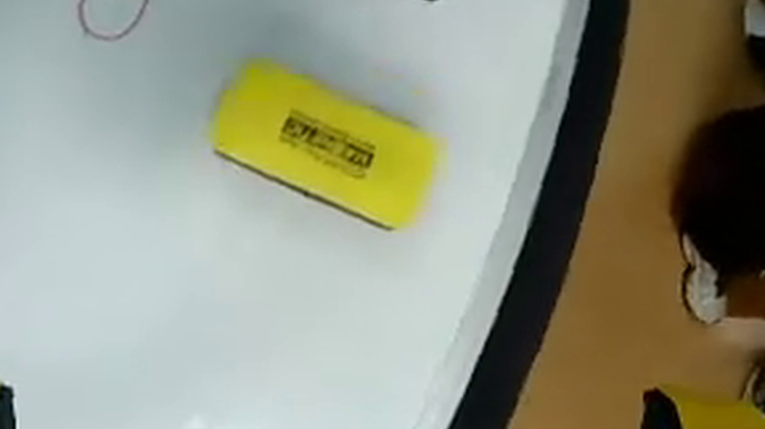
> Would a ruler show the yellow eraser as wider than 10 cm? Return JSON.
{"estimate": false}
